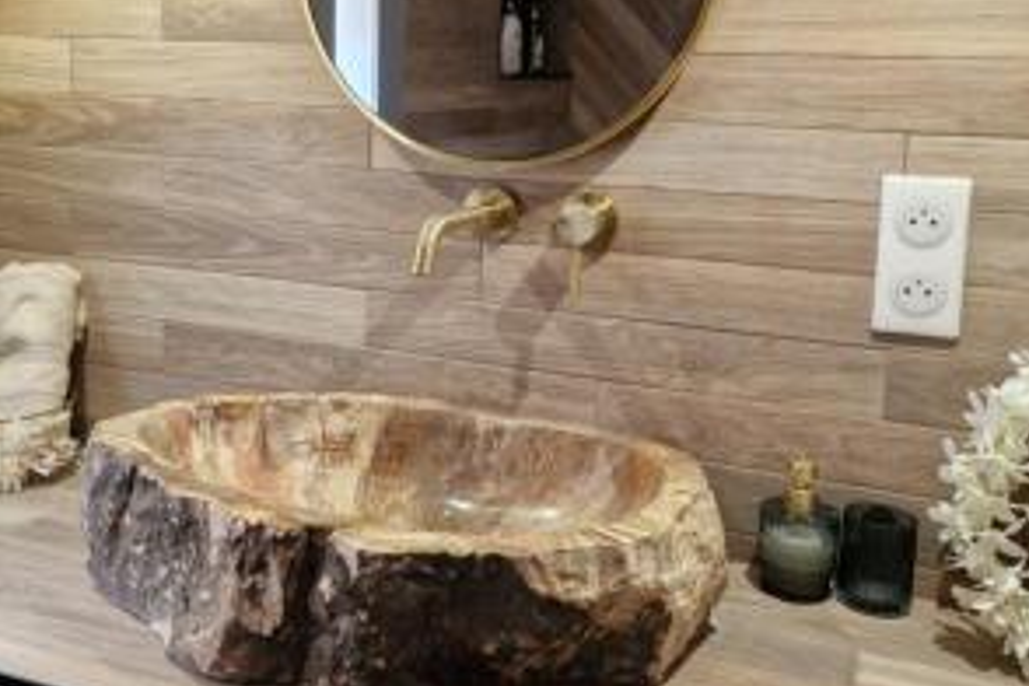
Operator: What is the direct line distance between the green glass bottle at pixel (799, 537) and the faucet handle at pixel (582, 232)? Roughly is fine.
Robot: 1 ft
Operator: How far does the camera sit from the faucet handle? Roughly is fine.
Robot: 4 ft
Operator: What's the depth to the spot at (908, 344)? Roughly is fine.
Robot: 4 ft
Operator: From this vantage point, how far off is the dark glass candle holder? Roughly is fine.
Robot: 4 ft
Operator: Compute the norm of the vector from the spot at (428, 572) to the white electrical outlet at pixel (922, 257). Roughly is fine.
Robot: 2 ft
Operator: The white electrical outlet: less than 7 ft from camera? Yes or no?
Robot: yes
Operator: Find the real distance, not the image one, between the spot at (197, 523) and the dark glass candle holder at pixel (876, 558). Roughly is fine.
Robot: 2 ft
